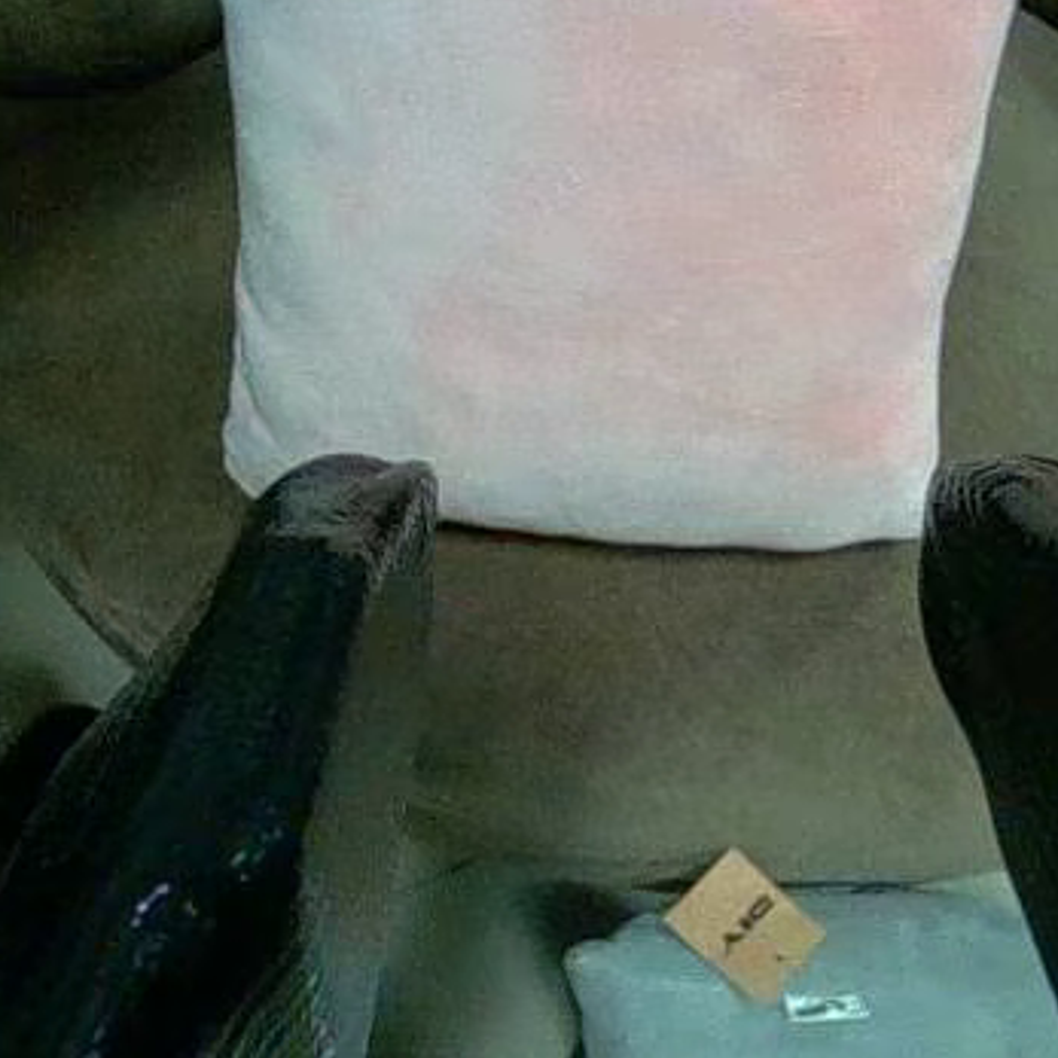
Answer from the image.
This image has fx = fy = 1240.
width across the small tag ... 4 cm
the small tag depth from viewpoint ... 45 cm
